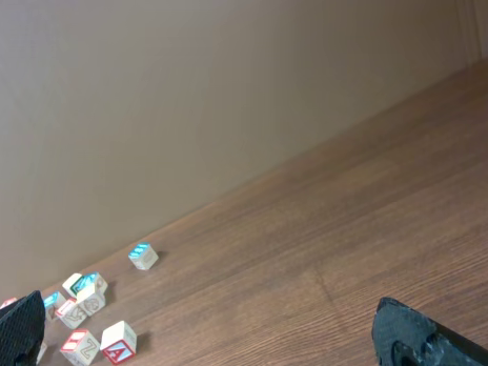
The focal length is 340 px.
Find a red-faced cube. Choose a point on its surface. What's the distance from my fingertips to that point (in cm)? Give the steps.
Where the fingertips would meet: at (208, 313), depth ~ 9.5 cm
Red-faced cube: at (120, 340), depth ~ 37.7 cm
Forward = object depth - fingertip depth = 37.7 - 9.5 = 28.2 cm
Right of the fingertips ~ -9.8 cm
Down from the fingertips ~ 13.3 cm
Distance = sqrt(forward**2 + right**2 + down**2) = sqrt(28.2**2 + (-9.8)**2 + 13.3**2) = 32.7 cm
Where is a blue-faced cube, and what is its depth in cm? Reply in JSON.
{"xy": [143, 257], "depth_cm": 54.0}
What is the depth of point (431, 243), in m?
0.317
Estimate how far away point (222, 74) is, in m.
0.563
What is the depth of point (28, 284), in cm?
68.2
